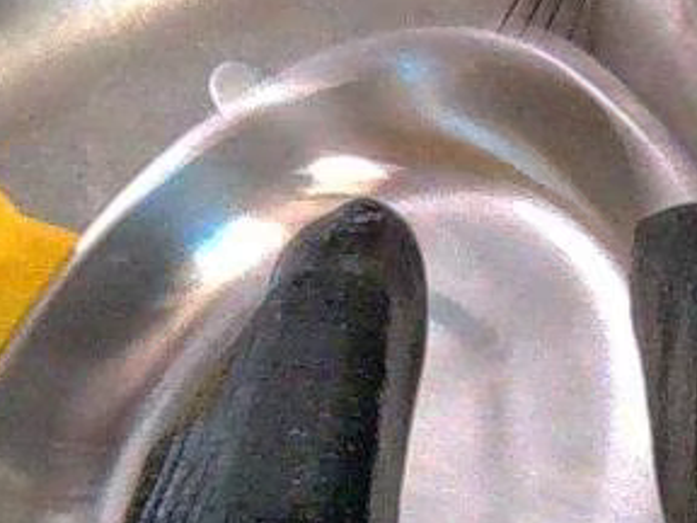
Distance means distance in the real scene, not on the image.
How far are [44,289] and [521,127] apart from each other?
0.356ft

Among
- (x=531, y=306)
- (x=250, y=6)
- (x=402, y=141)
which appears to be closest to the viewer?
(x=531, y=306)

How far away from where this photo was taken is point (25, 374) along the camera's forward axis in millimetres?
211

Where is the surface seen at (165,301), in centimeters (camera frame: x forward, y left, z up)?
(21.4, 3.9, -0.8)

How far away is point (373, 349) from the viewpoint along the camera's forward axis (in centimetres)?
7.3

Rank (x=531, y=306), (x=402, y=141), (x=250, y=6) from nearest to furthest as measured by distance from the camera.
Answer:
1. (x=531, y=306)
2. (x=402, y=141)
3. (x=250, y=6)

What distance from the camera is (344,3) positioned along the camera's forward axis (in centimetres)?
26.5

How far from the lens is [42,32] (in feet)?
0.918

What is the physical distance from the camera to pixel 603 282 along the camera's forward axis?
0.506ft

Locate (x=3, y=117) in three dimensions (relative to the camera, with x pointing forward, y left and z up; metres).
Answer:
(0.284, 0.099, 0.042)

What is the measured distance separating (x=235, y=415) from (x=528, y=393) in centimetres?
9.5

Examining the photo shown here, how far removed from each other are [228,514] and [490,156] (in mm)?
124

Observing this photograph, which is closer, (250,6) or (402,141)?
(402,141)

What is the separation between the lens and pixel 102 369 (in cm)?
21.3

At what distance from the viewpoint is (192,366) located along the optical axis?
0.210m

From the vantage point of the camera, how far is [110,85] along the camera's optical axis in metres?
0.279

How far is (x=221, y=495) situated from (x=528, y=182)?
4.72 inches

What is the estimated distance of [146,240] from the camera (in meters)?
0.213

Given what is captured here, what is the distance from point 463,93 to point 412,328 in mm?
112

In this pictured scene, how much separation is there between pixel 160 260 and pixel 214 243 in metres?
0.012

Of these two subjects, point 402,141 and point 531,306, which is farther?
point 402,141

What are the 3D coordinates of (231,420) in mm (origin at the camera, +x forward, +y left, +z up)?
(67, 8, -10)
